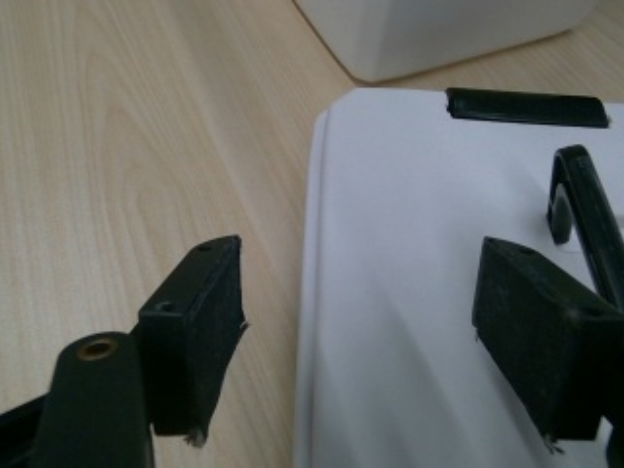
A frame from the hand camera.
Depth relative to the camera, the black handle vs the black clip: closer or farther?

Closer.

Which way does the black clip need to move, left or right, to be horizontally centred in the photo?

Left.

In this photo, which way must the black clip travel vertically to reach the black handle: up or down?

Down.

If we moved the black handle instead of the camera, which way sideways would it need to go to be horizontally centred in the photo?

Left.

